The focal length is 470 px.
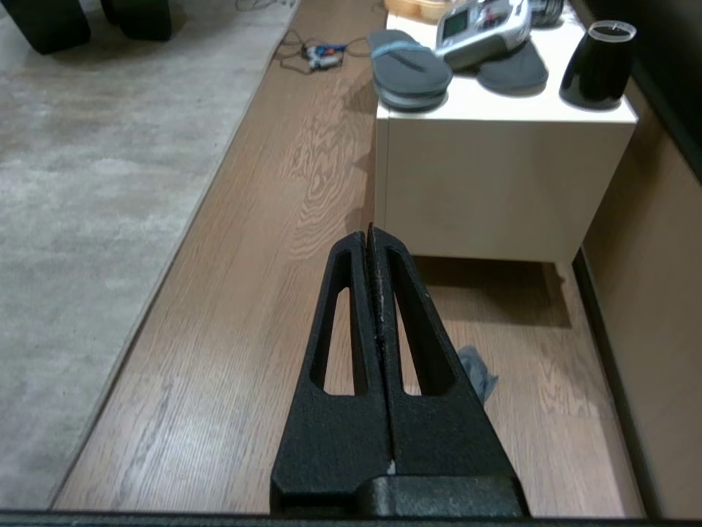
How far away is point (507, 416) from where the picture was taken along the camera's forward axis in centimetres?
81.8

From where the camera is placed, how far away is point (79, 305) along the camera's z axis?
3.232 ft

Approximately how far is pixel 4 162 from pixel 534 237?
4.894 ft

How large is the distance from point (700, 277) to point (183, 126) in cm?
139.1

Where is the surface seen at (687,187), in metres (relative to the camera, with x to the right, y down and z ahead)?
(0.463, -0.106, 0.666)

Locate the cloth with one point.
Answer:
(475, 371)

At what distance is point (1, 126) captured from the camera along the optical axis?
1501 millimetres

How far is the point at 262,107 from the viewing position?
156.2cm

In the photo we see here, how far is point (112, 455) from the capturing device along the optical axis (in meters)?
0.775

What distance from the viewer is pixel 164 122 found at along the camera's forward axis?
1.498m

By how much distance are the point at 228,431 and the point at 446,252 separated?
1.707 feet

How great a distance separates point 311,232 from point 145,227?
16.66 inches

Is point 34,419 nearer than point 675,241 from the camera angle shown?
No

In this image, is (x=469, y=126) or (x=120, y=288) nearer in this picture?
(x=469, y=126)

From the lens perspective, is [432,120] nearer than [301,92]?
Yes

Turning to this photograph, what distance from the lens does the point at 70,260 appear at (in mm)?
1080

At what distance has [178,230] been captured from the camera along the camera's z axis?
1.145 m

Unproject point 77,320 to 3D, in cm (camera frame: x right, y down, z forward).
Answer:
(-58.0, 11.9, 96.1)
